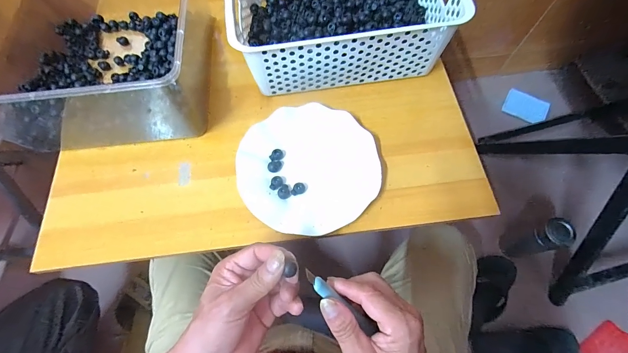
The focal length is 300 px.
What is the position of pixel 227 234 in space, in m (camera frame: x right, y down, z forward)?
(-0.112, 0.075, 0.389)

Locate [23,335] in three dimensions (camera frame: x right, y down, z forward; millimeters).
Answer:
(-503, 274, 520)

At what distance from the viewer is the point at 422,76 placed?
467 millimetres

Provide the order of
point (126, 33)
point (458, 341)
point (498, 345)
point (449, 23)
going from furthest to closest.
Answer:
point (498, 345) → point (126, 33) → point (458, 341) → point (449, 23)

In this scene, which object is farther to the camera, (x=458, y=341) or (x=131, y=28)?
(x=131, y=28)

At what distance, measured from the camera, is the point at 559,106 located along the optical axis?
3.313 feet

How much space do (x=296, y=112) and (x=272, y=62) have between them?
76mm

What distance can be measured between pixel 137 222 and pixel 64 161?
0.506ft

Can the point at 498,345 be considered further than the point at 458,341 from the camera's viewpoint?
Yes

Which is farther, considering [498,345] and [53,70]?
[498,345]

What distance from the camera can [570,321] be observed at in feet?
2.620

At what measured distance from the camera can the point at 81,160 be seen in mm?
427

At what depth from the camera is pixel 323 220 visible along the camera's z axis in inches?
14.76

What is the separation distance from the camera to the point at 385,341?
10.14 inches

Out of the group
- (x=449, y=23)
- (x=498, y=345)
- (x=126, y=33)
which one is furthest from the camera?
(x=498, y=345)

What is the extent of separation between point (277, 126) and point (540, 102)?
976 mm

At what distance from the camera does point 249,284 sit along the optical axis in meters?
0.267

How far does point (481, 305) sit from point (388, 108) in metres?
0.686

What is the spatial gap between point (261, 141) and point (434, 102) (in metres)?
0.260

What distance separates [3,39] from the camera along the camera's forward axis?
1.750ft

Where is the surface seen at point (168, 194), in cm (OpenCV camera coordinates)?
(-19.8, 2.4, 40.8)

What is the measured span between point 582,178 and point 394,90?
800 mm

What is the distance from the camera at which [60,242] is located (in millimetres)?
385
